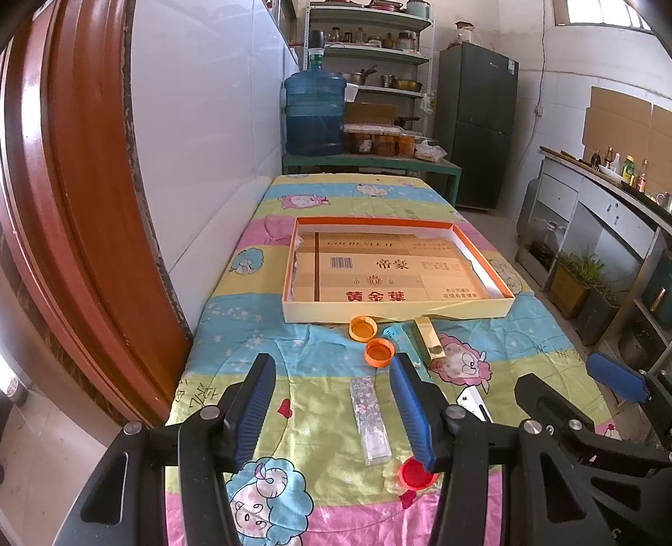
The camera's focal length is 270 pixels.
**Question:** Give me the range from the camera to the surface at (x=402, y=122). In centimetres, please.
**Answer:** 202.1cm

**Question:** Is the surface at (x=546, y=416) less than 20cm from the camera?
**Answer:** yes

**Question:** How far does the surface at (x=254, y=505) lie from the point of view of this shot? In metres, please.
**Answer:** 0.141m

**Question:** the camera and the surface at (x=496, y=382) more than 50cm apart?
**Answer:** no

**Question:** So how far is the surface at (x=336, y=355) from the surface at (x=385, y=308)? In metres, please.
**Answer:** 0.077m

